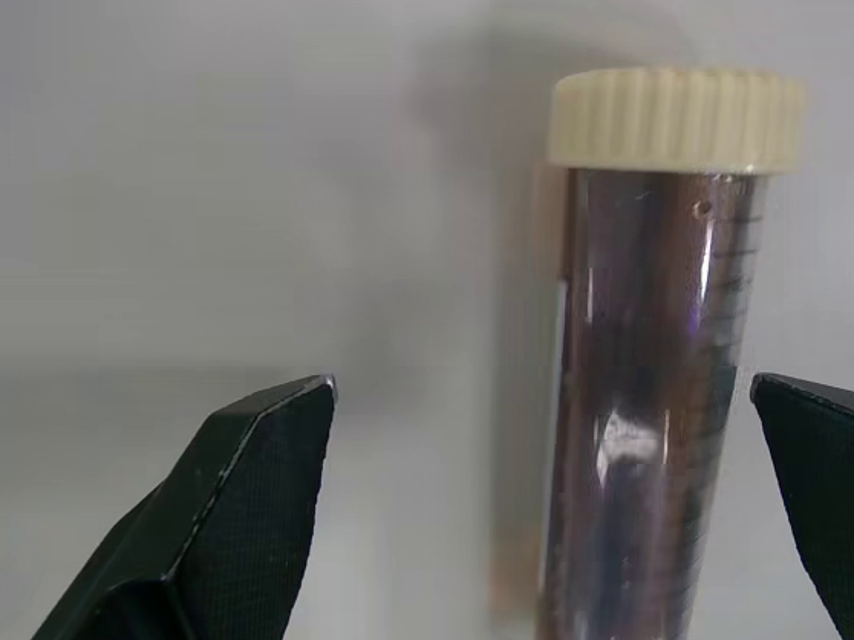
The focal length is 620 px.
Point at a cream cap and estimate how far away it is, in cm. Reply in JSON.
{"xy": [701, 120], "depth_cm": 8.1}
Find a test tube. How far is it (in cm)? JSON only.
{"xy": [668, 150], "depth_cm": 8.3}
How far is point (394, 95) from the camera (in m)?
0.099
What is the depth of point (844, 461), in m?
0.076
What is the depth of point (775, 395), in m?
0.094
